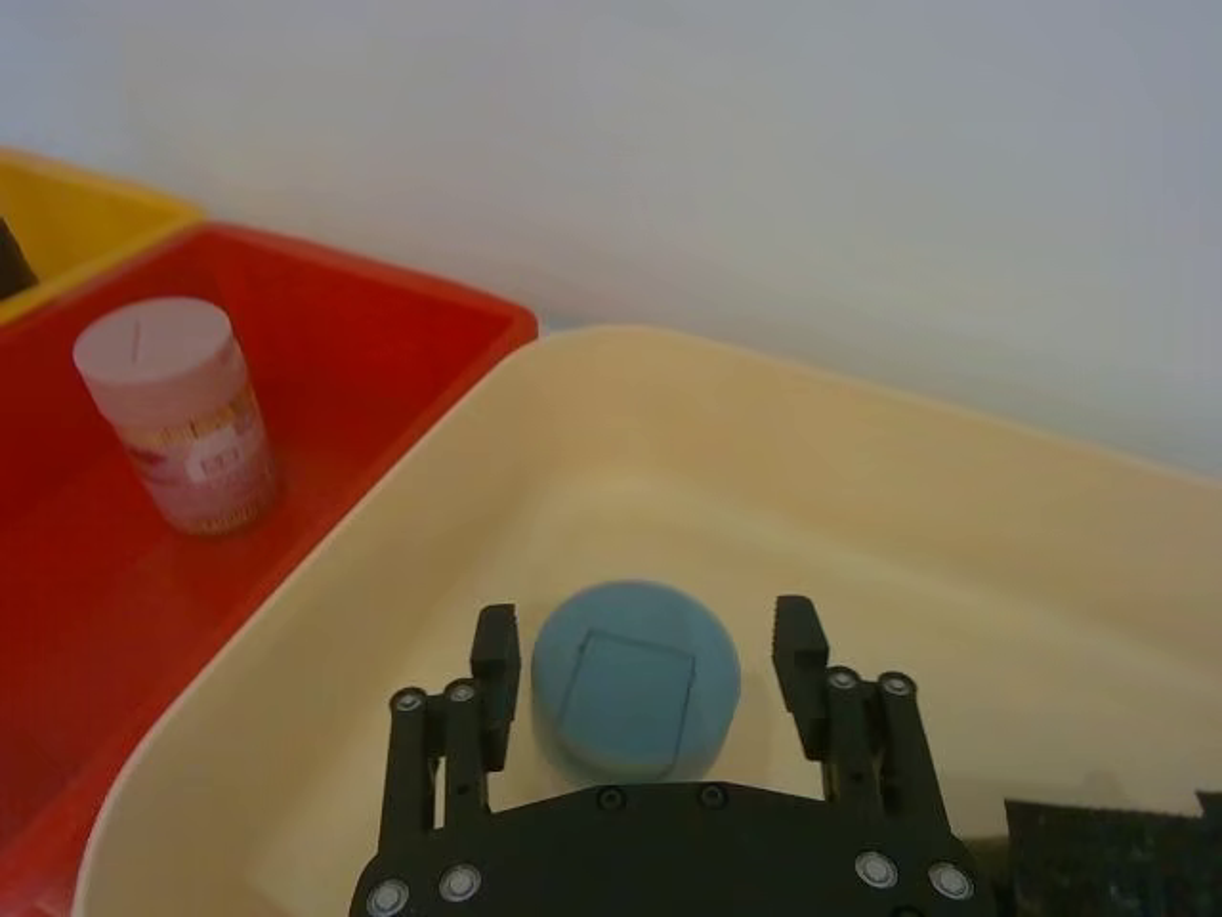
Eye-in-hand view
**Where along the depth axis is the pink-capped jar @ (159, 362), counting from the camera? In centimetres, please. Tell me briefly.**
I'd say 25.1 cm.

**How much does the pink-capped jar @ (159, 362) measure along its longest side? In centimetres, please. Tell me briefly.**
Probably 9.0 cm.

